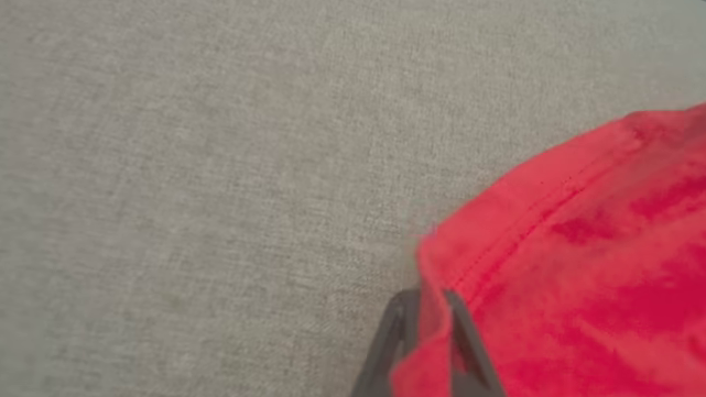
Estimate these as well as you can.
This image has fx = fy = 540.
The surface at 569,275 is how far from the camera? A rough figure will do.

13 cm

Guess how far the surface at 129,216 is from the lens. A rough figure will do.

14 cm

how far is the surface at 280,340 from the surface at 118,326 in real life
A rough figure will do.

3 cm

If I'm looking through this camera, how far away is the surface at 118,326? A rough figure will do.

12 cm

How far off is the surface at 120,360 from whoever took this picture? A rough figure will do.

12 cm

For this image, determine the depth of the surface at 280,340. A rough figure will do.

13 cm

